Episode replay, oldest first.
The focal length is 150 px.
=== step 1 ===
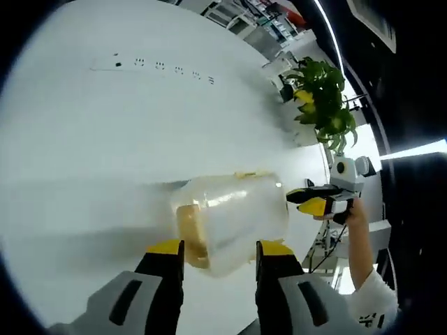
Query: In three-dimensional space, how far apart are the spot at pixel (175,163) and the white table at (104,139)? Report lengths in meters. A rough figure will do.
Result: 0.11 m
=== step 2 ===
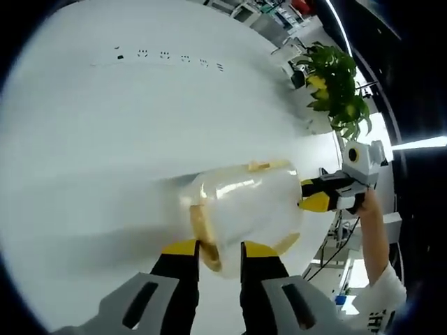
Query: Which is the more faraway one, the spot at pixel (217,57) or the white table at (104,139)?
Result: the spot at pixel (217,57)
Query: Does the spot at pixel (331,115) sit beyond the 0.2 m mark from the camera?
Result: yes
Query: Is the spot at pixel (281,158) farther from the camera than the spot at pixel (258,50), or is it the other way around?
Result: the spot at pixel (258,50)
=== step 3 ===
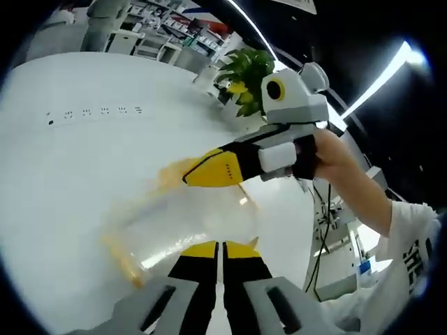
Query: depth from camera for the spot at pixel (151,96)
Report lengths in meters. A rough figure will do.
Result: 0.35 m
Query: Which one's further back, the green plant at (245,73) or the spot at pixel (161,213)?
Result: the green plant at (245,73)
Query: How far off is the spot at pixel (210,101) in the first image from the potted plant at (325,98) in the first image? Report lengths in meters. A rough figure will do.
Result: 0.37 m
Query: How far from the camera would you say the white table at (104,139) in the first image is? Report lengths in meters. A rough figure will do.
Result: 0.14 m
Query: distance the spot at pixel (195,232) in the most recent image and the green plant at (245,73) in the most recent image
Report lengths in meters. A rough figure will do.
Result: 0.47 m
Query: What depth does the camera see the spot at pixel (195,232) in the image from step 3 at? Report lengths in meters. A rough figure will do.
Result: 0.21 m
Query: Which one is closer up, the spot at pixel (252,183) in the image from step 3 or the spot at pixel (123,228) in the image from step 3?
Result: the spot at pixel (123,228) in the image from step 3
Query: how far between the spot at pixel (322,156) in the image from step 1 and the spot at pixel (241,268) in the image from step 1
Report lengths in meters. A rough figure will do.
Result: 1.34 m
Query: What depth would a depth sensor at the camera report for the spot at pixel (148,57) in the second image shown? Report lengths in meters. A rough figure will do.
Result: 0.17 m
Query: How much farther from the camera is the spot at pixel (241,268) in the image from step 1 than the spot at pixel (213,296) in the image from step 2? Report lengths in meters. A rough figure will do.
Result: 0.07 m
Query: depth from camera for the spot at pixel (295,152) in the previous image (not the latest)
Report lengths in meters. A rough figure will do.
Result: 0.38 m
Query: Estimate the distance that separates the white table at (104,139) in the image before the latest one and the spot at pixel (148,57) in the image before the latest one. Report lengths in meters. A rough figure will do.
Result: 0.16 m
